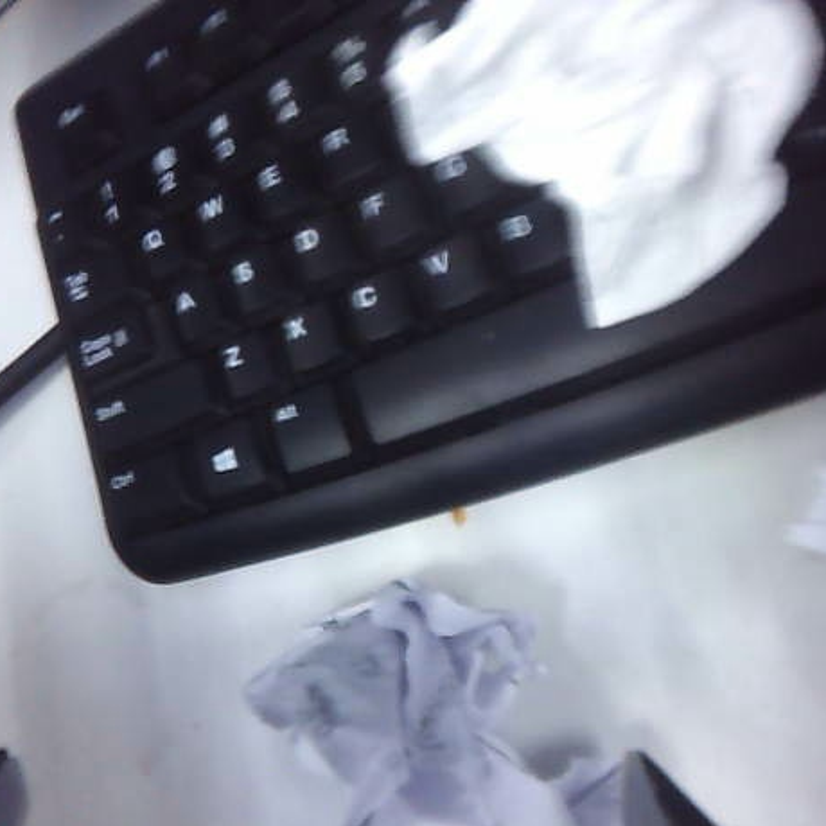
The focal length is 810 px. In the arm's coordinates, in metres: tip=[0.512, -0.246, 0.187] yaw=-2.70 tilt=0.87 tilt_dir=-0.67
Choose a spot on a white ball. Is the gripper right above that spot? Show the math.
White ball: pixel (410, 719)
Going straight down, the gripper lands at: (544, 712)
Error right in the image ≈ -0.025 m
Error up in the image ≈ -0.002 m
Image right, in the arm's axes = (cos(yaw), sin(yaw)) = (cos(-2.70), sin(-2.70)) = (-0.904, -0.427)
Image up, in the arm's axes = (-sin(yaw), cos(yaw)) = (0.427, -0.904)
Move = error right · image right + error up · image up = -0.025 · (-0.904, -0.427) + (-0.002) · (0.427, -0.904) = (0.022, 0.012) m
Target = tip + move = (0.512, -0.246) + (0.022, 0.012) = (0.534, -0.234) m
Distance to move = √(0.022² + 0.012²) = 0.025 m
Lined up (within 0.02 m)? 0.025 ≥ 0.02, so no
